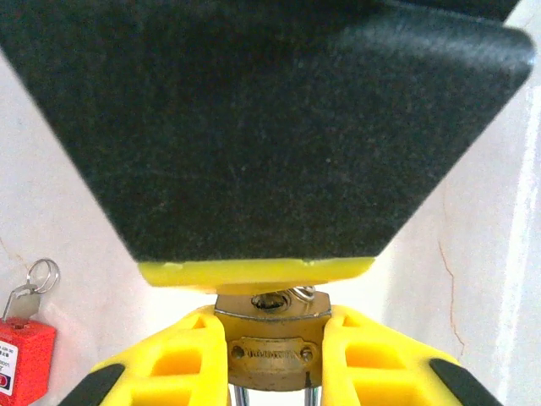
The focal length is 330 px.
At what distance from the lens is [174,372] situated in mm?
69

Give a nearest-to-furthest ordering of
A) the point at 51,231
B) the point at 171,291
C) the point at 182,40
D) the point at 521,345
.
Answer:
the point at 182,40
the point at 521,345
the point at 171,291
the point at 51,231

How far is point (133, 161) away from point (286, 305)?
6.0 cm

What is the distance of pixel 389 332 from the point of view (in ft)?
0.246

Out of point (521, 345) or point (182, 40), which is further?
point (521, 345)

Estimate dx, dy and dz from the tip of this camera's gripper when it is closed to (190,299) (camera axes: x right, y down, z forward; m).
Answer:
(-0.048, 0.021, 0.099)

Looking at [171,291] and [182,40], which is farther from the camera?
[171,291]

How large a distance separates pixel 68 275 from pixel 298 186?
0.753 ft

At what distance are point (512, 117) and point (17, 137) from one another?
306mm

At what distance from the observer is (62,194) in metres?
0.222

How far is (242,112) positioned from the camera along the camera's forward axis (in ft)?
0.110

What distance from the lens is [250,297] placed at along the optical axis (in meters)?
0.087

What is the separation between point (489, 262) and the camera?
15.2cm

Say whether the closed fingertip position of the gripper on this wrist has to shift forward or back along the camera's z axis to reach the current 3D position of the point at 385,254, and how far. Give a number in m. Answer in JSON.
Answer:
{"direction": "forward", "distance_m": 0.072}

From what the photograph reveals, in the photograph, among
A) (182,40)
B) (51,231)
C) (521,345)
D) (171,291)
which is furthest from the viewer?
(51,231)

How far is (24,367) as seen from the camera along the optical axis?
0.653ft

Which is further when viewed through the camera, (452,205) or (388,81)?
(452,205)

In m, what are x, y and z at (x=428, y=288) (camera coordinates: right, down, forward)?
(0.076, 0.041, 0.159)

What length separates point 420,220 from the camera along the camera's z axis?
161 millimetres

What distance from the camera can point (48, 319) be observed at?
22.0 cm

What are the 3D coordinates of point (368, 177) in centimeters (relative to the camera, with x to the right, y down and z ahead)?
(1.2, -0.3, 4.1)

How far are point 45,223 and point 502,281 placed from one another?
0.890 feet

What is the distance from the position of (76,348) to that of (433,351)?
0.224m

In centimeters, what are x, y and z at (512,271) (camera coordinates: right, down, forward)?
(11.0, 3.2, 15.0)

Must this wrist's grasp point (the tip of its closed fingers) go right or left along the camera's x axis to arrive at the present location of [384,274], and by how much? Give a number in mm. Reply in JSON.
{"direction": "right", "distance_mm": 55}

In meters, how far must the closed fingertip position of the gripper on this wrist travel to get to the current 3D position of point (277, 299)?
0.013
